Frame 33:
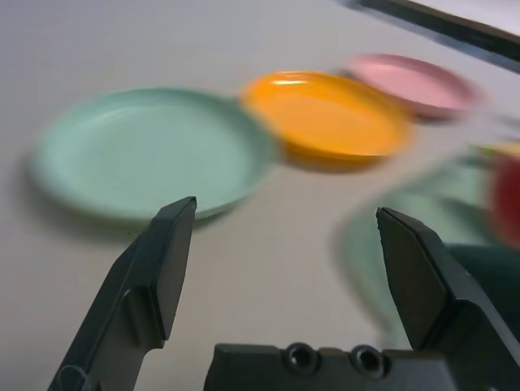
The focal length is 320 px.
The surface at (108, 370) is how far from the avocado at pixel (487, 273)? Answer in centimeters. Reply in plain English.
~19.7 centimeters

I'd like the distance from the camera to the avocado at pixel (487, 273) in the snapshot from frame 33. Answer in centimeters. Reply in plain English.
That's 18.1 centimeters.

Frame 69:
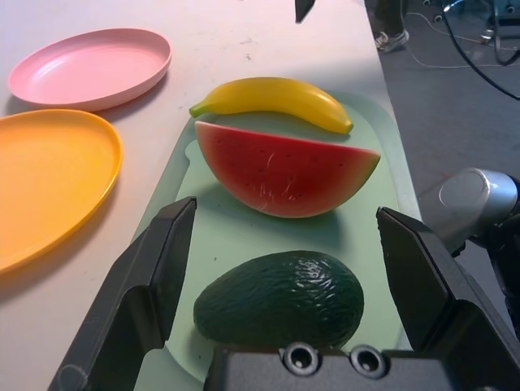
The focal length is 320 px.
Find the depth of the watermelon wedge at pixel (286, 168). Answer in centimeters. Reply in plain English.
It's about 21.9 centimeters away.

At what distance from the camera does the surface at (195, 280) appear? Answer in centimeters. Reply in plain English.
About 23.1 centimeters from the camera.

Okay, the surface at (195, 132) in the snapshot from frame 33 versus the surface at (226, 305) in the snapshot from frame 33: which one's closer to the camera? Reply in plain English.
The surface at (226, 305) in the snapshot from frame 33 is closer to the camera.

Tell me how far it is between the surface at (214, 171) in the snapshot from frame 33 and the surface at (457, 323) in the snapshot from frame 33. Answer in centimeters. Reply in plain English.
Somewhere around 25.1 centimeters.

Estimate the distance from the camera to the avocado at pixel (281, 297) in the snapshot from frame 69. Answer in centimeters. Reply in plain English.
Approximately 15.2 centimeters.

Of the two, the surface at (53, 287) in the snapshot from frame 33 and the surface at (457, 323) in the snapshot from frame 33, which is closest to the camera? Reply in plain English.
I'd say the surface at (457, 323) in the snapshot from frame 33.

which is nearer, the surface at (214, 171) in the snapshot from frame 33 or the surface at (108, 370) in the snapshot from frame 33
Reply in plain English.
The surface at (108, 370) in the snapshot from frame 33, I think.

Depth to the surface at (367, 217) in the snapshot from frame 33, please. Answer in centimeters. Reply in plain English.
Maybe 28.5 centimeters.

